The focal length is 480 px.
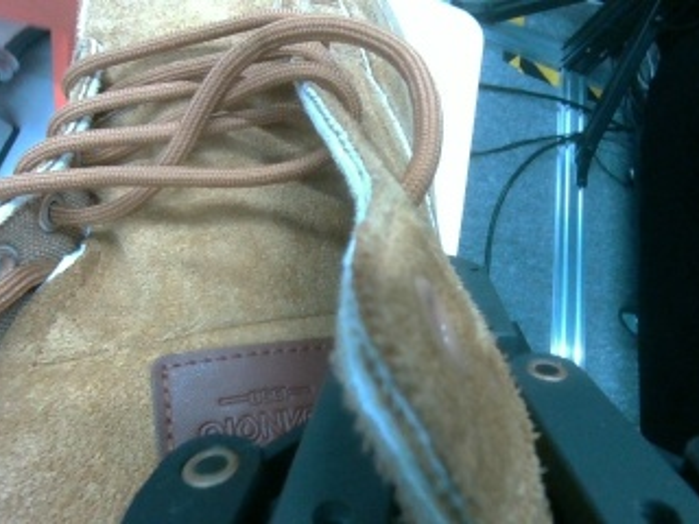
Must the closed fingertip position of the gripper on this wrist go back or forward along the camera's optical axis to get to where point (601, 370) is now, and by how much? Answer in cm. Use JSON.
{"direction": "forward", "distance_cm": 102.7}

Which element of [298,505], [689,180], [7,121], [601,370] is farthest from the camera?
[601,370]

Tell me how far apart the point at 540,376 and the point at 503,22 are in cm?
146.1

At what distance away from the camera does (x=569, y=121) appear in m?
1.27

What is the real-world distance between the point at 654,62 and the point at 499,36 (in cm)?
42.3

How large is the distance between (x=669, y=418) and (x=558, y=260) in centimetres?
43.3

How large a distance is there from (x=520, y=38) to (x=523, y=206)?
504 millimetres

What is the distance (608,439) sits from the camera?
5.8cm

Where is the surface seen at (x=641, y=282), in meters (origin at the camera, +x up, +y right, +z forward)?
(-0.053, 0.742, 1.150)

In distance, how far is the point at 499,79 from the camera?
125.1 centimetres

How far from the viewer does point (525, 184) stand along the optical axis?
3.932 ft

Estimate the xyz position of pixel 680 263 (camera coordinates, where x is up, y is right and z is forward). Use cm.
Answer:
(-0.3, 76.3, 103.4)

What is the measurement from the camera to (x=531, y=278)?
114.5 cm

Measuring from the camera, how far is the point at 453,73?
15.70 inches

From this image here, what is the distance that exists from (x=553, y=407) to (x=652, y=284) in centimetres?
127.4

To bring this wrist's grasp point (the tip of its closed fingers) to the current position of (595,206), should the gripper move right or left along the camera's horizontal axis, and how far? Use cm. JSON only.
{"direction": "right", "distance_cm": 65.0}

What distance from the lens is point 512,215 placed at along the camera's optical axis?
117.1cm

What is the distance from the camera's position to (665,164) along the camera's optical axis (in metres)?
1.11

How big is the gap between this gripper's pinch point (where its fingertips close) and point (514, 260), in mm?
1104

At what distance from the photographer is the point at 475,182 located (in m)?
1.17

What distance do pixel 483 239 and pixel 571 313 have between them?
0.962ft

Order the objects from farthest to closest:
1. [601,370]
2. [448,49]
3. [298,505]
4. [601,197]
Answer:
[601,197], [601,370], [448,49], [298,505]

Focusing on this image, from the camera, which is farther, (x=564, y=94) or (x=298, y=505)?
(x=564, y=94)

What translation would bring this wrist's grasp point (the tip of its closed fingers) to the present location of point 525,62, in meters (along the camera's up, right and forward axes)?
(0.564, 0.473, 1.173)

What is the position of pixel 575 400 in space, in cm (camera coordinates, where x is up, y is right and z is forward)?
(-2.0, 3.2, 6.5)

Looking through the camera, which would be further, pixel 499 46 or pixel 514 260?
pixel 499 46
